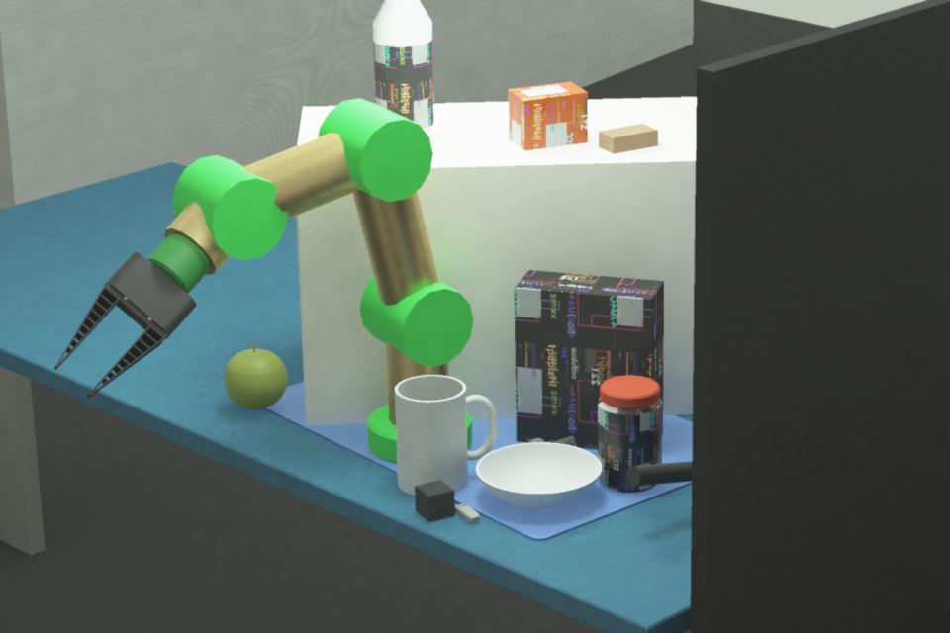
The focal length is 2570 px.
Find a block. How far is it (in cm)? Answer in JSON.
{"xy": [434, 500], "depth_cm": 279.2}
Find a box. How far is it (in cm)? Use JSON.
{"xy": [547, 116], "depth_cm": 299.3}
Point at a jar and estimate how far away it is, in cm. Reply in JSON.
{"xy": [628, 429], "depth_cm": 282.1}
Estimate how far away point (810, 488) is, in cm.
255.0
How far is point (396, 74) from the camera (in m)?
3.007
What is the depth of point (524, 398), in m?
2.970
